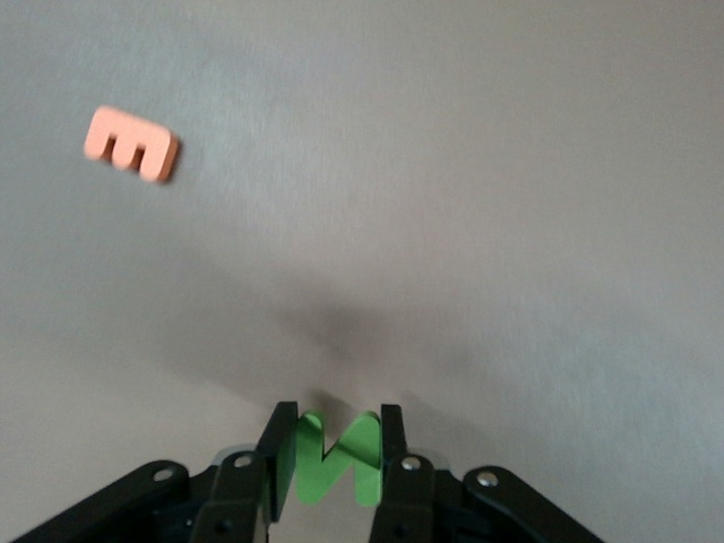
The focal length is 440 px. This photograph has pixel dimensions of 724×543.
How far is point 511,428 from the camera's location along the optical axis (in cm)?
18.6

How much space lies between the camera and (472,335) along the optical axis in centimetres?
18.2

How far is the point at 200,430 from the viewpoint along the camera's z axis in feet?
0.612

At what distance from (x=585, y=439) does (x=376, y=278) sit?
0.113m

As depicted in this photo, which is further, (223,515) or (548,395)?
(548,395)

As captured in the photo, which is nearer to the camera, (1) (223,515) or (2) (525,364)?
(1) (223,515)

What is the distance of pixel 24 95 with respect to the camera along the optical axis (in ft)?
0.571

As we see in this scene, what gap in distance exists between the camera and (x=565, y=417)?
7.31 inches

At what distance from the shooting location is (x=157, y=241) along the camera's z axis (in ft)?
0.588

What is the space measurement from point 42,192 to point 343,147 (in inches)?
4.90

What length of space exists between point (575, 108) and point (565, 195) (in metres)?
0.035

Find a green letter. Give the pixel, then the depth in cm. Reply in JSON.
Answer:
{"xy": [336, 458], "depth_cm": 15.0}

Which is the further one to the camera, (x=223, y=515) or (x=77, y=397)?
(x=77, y=397)

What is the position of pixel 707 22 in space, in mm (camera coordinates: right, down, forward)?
(134, -99, 171)

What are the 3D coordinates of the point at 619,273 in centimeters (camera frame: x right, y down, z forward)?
(10.5, -0.1, 18.0)

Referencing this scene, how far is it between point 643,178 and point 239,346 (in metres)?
0.179

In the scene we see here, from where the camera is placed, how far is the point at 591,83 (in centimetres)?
17.3

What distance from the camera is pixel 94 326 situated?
18.3 cm
